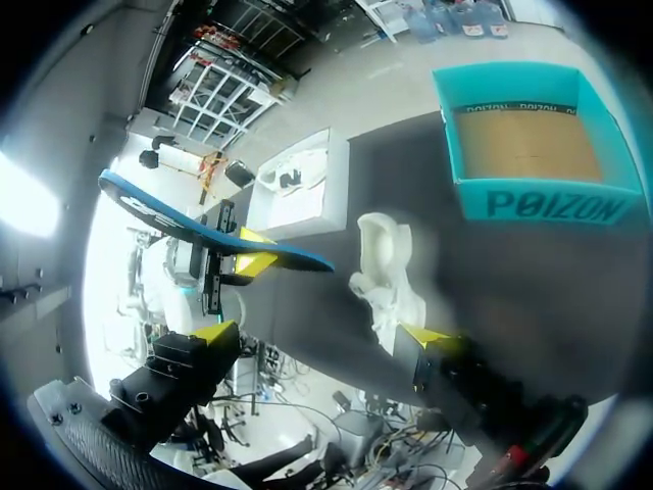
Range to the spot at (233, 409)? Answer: Somewhere near 2124 millimetres.
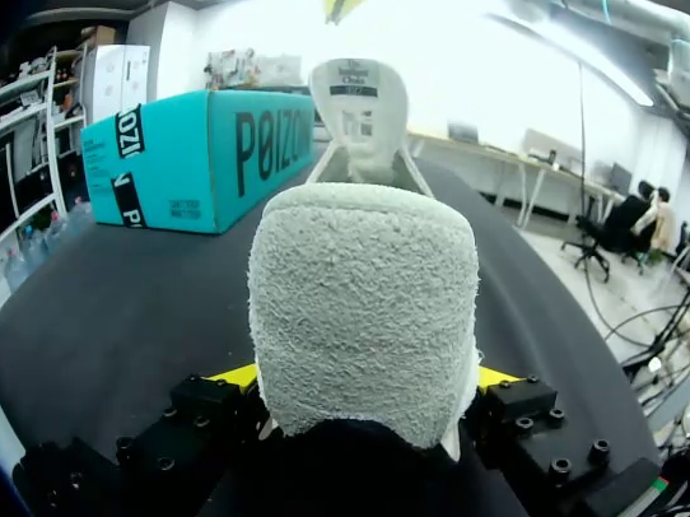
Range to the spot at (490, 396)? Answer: Somewhere near 69 millimetres.
